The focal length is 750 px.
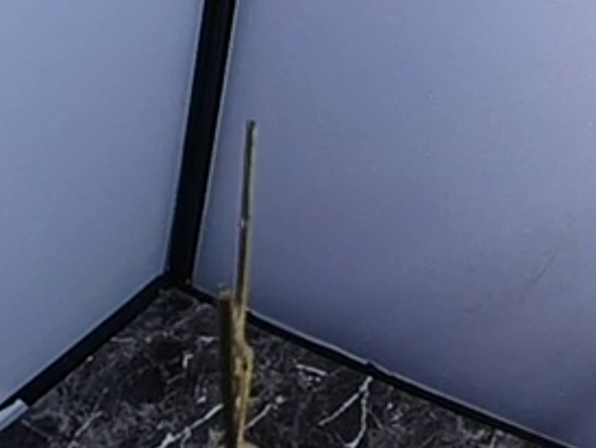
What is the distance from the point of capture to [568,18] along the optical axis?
28.91 inches

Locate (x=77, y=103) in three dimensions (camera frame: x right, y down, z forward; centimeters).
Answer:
(-21.9, -11.9, 71.5)

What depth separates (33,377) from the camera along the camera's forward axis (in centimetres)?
82.5

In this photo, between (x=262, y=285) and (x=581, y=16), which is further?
(x=262, y=285)

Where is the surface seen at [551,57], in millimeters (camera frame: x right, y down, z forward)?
(275, -173, 760)

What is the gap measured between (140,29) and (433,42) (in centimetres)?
32.4

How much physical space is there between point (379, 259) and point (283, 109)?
0.226m

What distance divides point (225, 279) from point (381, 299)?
0.776ft

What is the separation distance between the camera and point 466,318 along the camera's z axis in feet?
3.069

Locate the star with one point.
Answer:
(240,327)

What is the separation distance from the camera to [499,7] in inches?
30.01

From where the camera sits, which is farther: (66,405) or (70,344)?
(70,344)

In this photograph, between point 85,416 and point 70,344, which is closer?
point 85,416

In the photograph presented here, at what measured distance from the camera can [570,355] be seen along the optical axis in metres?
0.891

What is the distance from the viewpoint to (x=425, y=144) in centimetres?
86.5

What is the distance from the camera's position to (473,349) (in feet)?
3.110

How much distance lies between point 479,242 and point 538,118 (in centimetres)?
17.1

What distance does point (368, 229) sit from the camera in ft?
3.101
